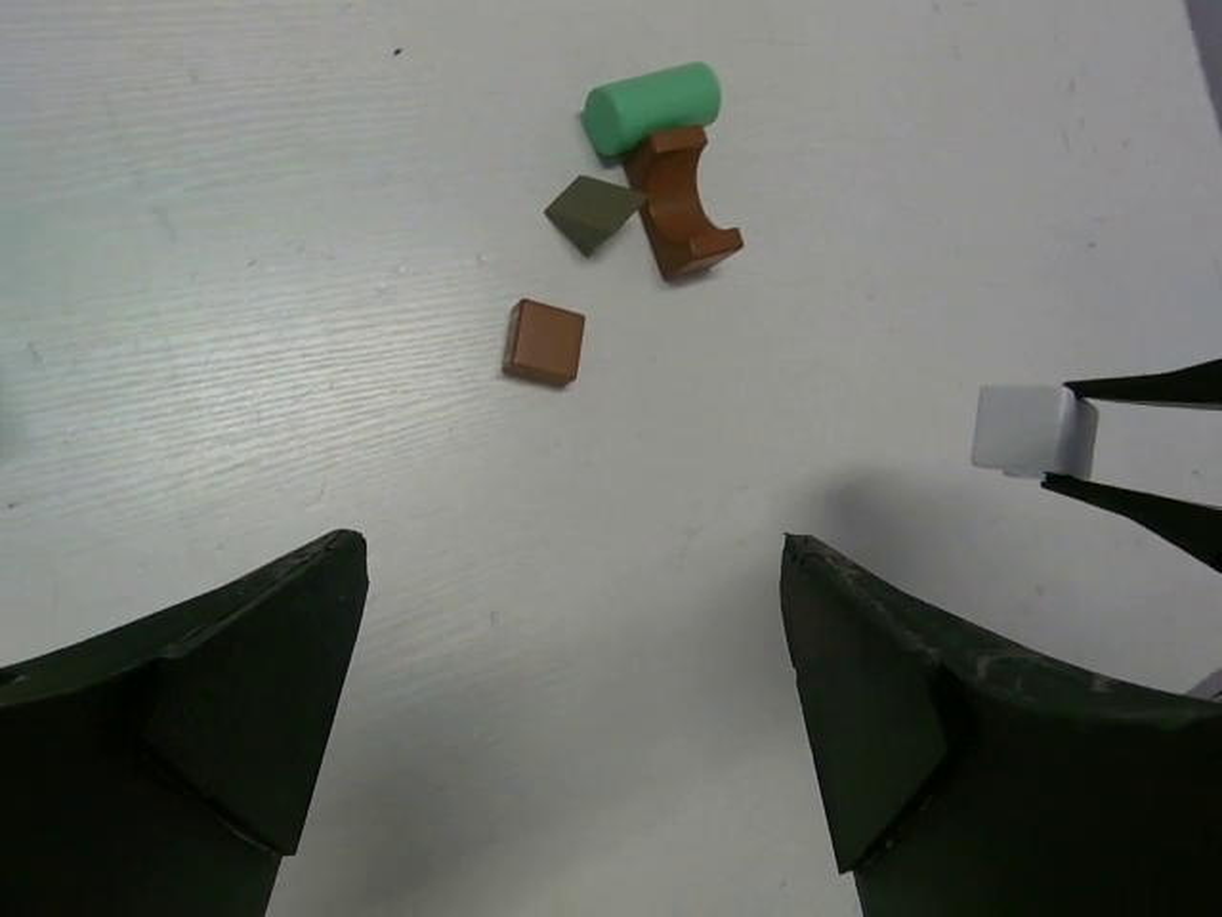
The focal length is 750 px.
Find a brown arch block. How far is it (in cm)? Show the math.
Location: (684, 243)
Opposite edges: (658, 132), (706, 267)
Apparent size = sqrt((706 - 658)^2 + (267 - 132)^2) = 143 px
Real size ≈ 6.2 cm
Depth = focal length * real size / apparent size = 750 * 6.2 / 143 = 32.5 cm
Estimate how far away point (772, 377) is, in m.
0.378
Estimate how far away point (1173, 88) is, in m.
0.551
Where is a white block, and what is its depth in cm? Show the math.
Location: (1033, 428)
Opposite edges: (977, 429), (1095, 433)
Apparent size = sqrt((1095 - 977)^2 + (433 - 429)^2) = 118 px
Real size ≈ 4.1 cm
Depth = focal length * real size / apparent size = 750 * 4.1 / 118 = 26.1 cm
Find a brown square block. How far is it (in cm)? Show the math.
Location: (545, 333)
Opposite edges: (538, 381), (550, 307)
Apparent size = sqrt((550 - 538)^2 + (381 - 307)^2) = 75 px
Real size ≈ 3.1 cm
Depth = focal length * real size / apparent size = 750 * 3.1 / 75 = 31.0 cm
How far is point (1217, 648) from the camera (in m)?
0.503
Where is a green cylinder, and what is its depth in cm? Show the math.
Location: (680, 96)
Opposite edges: (585, 129), (719, 83)
Apparent size = sqrt((719 - 585)^2 + (129 - 83)^2) = 142 px
Real size ≈ 6.6 cm
Depth = focal length * real size / apparent size = 750 * 6.6 / 142 = 34.9 cm
